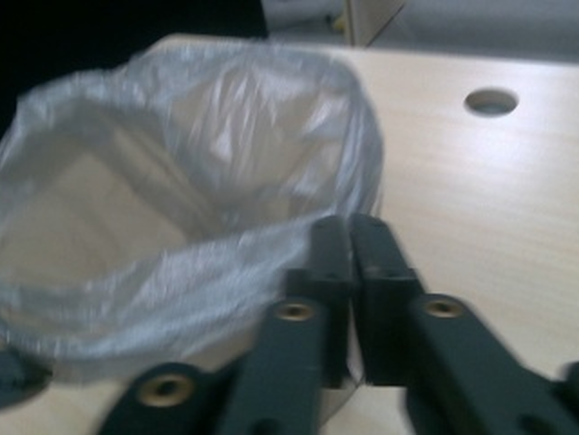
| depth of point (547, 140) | 338 mm |
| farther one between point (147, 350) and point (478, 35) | Point (478, 35) |
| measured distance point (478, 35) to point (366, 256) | 2028 mm |
